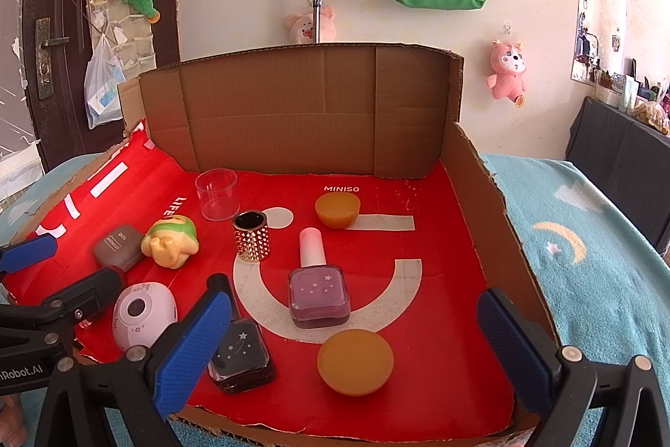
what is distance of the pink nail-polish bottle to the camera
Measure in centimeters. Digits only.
16.5
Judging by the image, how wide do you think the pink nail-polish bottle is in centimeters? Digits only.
3.2
